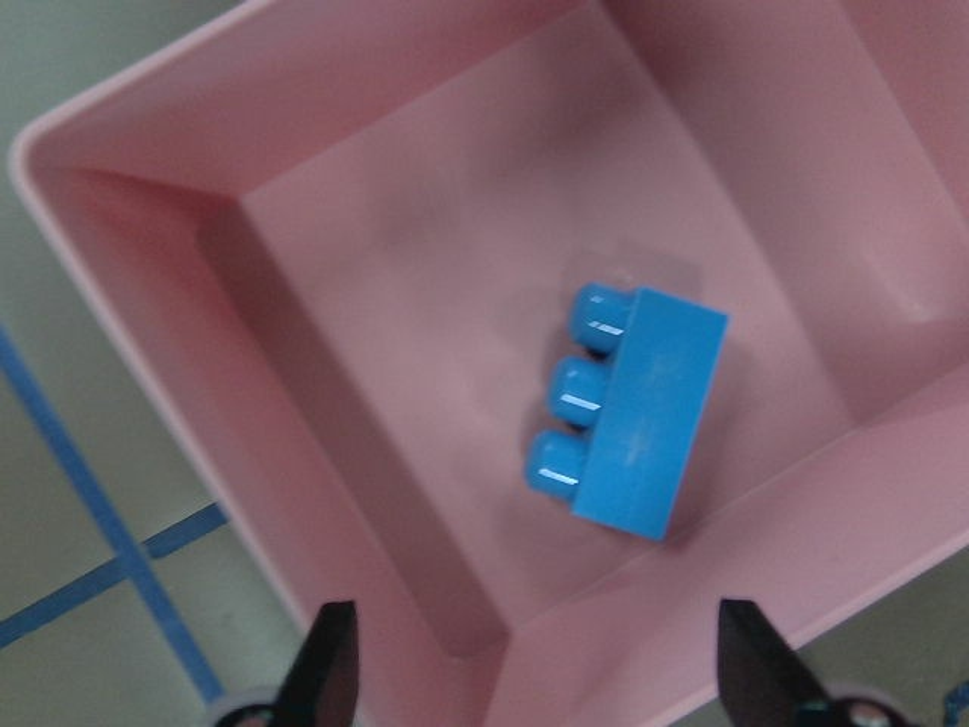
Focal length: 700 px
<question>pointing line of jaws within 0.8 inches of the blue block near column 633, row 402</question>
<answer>No.</answer>
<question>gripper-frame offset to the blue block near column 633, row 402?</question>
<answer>1.7 inches to the right, 1.2 inches up, 4.7 inches forward.</answer>
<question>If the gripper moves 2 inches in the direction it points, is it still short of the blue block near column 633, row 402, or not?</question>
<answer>Yes.</answer>
